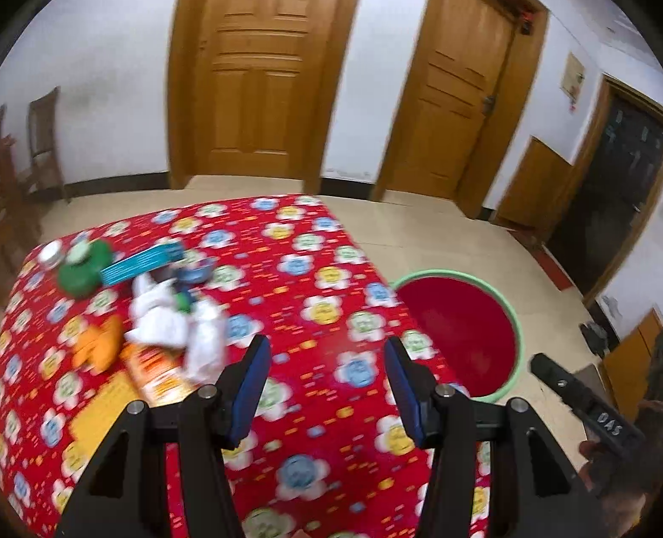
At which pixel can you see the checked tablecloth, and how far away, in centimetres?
I don't see a checked tablecloth.
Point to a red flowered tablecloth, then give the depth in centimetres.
x=316, y=256, 33.0 cm
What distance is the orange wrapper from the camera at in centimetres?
Roughly 16.3 cm.
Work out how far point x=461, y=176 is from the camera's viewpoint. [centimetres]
Roughly 193.9 cm.
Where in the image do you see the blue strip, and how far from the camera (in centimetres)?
x=142, y=264, 19.9 cm
